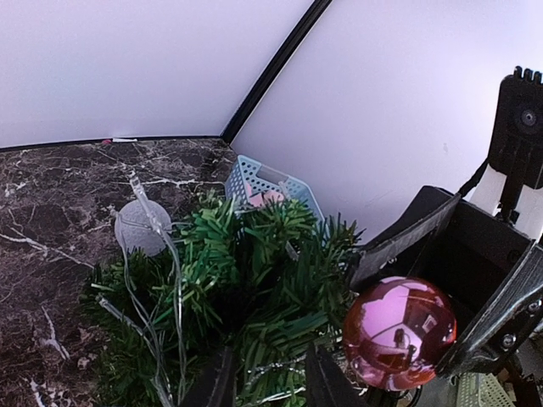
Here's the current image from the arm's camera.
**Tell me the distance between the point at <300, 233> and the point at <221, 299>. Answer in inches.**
~2.1 in

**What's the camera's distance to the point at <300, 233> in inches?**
Approximately 6.0 in.

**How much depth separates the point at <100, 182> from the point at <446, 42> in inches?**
By about 3.5 in.

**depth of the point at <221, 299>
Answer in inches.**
It's roughly 5.6 in from the lens.

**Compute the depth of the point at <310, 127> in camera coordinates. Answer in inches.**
Looks like 30.8 in.

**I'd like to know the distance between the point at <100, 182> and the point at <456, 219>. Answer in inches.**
19.9 in

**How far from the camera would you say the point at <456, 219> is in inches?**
Estimated at 5.4 in.

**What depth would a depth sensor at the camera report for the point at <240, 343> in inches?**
5.0 in.

